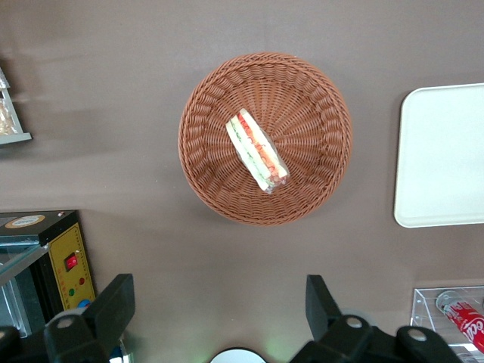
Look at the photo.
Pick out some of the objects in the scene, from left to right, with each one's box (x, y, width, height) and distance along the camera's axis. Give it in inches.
1. black and yellow machine: [0, 210, 95, 127], 19.2 in
2. clear plastic package: [0, 98, 18, 37], 21.0 in
3. brown wicker basket: [178, 53, 174, 172], 20.6 in
4. wrapped sandwich: [225, 109, 65, 85], 18.4 in
5. white tray: [394, 83, 90, 145], 22.1 in
6. clear plastic container: [410, 286, 74, 77], 25.4 in
7. red soda bottle: [436, 290, 48, 63], 21.8 in

